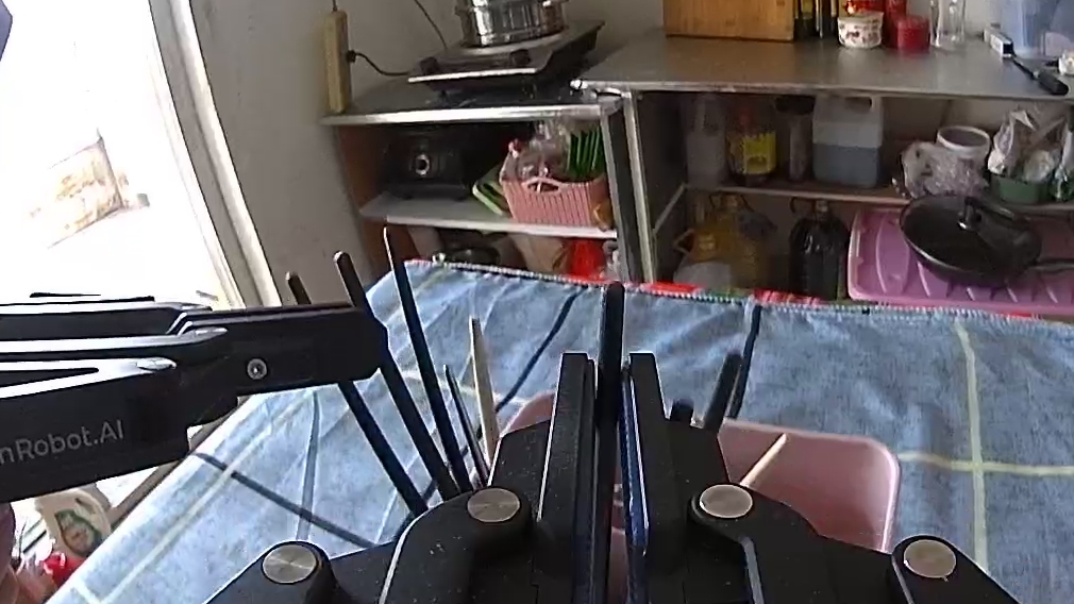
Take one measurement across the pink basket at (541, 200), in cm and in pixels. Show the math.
Actual span ≈ 21.8 cm
Edge pixels: (508, 204), (610, 202)
Span in the image = sqrt((610 - 508)^2 + (204 - 202)^2) = 102 px
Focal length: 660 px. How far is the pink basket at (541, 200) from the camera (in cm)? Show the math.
Depth = focal length * actual span / span in the image = 660 * 21.8 / 102 = 141.1 cm
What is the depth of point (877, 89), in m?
1.012
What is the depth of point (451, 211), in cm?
147.9
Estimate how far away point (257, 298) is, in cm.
138.8
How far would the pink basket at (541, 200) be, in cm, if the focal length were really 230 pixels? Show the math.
Depth = focal length * actual span / span in the image = 230 * 21.8 / 102 = 49.2 cm
